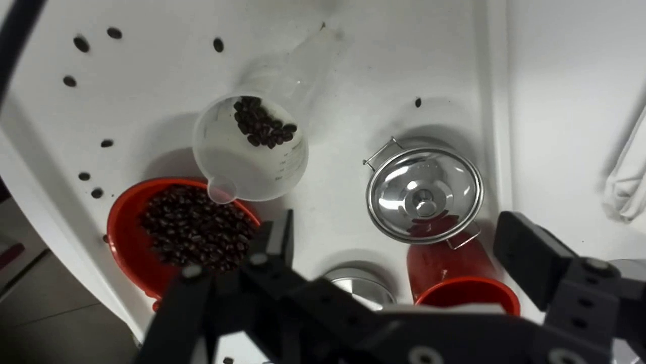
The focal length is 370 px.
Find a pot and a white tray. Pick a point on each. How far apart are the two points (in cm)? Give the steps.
Pot: at (425, 191), depth ≈ 31.8 cm
White tray: at (425, 52), depth ≈ 30.4 cm
Gap across the image ≈ 11.5 cm
Depth gap = 31.8 − 30.4 = 1.4 cm
Distance = √(gap across the image² + depth gap²) = √(11.5² + 1.4²) = 11.6 cm
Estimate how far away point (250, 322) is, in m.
0.116
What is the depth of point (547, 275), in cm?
12.6
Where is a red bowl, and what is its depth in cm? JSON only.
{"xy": [151, 274], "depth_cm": 39.1}
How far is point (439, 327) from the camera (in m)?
0.092
